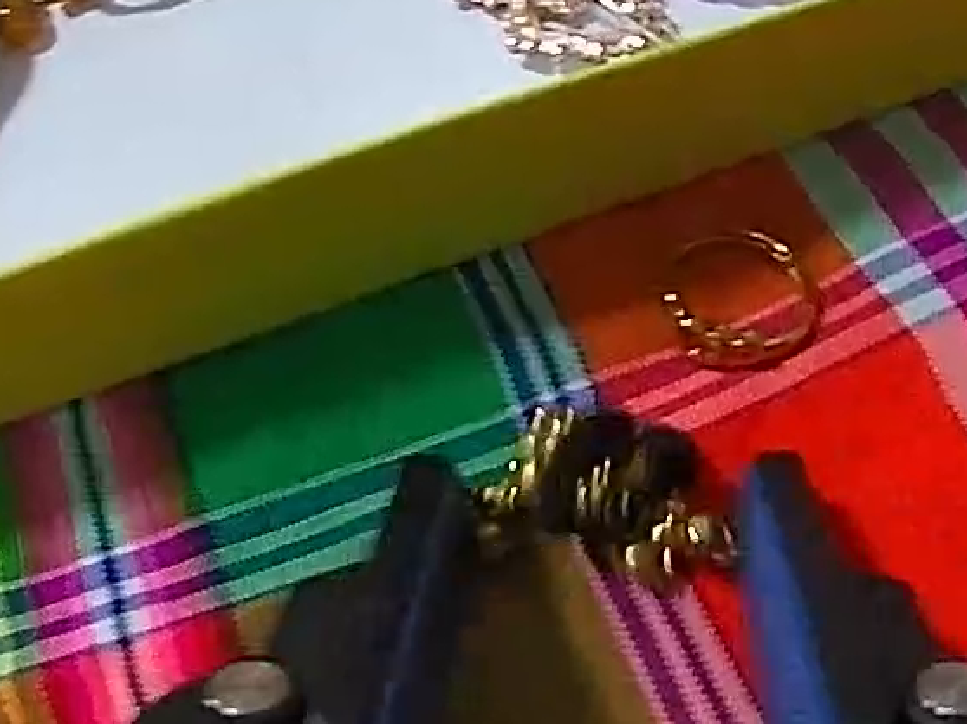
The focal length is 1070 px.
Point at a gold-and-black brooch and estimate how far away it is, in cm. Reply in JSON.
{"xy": [607, 497], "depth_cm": 12.4}
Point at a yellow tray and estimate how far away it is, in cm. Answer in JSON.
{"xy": [333, 217], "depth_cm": 12.3}
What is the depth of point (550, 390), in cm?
13.6
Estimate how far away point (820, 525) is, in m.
0.103
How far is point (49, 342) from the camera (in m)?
0.118
